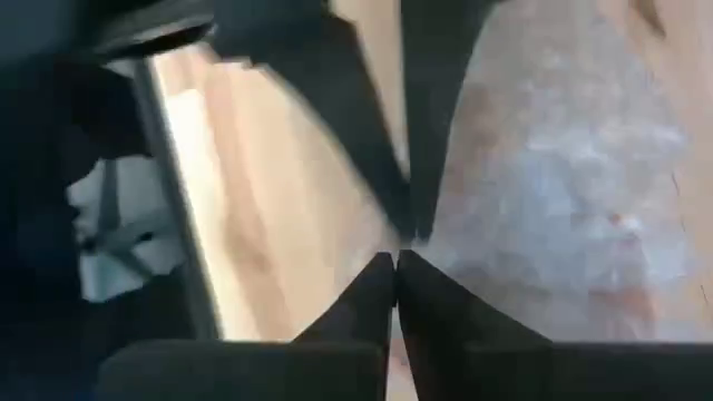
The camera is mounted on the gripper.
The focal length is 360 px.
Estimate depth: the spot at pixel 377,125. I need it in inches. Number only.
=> 3.5
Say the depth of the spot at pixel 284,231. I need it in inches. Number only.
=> 9.9
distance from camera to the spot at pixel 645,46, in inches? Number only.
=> 7.0
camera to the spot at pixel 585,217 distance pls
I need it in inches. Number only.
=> 7.6
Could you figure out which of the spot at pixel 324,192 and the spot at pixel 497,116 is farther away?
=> spot at pixel 324,192
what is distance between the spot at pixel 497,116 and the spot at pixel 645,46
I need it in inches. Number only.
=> 3.0
